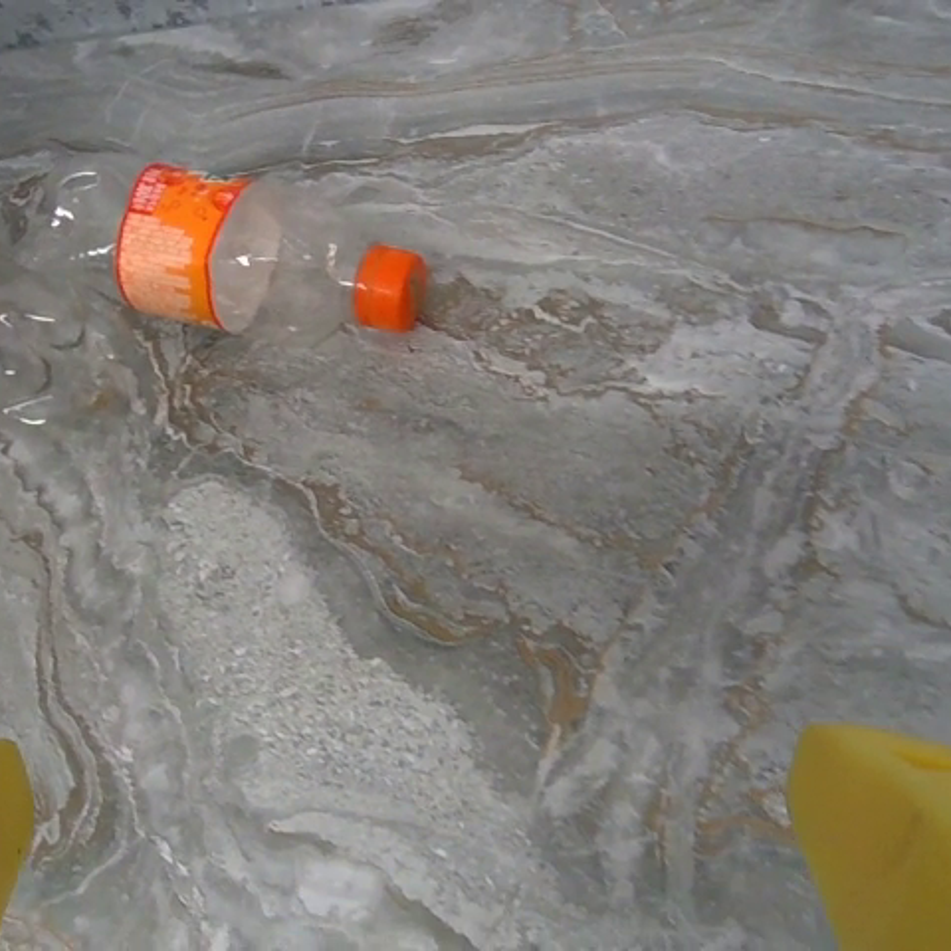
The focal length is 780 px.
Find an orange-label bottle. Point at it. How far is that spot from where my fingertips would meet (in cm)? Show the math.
Where the fingertips would meet: at (409, 769), depth ~ 9.3 cm
Orange-label bottle: at (175, 212), depth ~ 28.4 cm
Ahead = object depth - fingertip depth = 28.4 - 9.3 = 19.1 cm
Right of the fingertips ~ -8.4 cm
Down from the fingertips ~ -13.3 cm
Straight-line distance = sqrt(ahead**2 + right**2 + down**2) = sqrt(19.1**2 + (-8.4)**2 + (-13.3)**2) = 24.7 cm
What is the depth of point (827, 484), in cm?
23.5
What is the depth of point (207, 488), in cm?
29.0
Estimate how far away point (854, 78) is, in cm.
30.7
